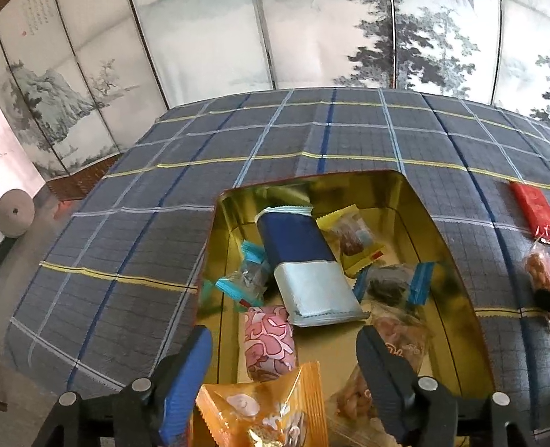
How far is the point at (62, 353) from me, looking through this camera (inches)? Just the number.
8.1
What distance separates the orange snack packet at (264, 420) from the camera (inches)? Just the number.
4.7
